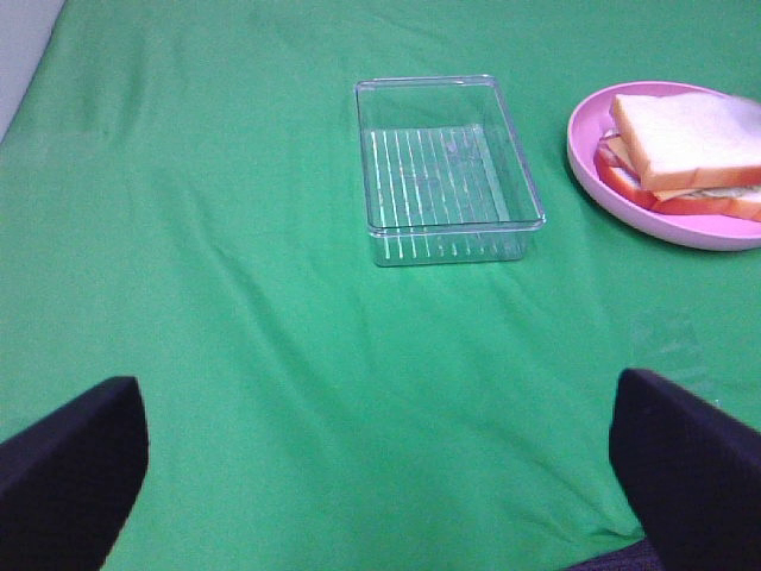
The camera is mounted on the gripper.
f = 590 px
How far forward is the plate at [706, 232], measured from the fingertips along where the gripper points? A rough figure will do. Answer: around 0.33 metres
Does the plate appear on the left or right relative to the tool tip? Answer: right
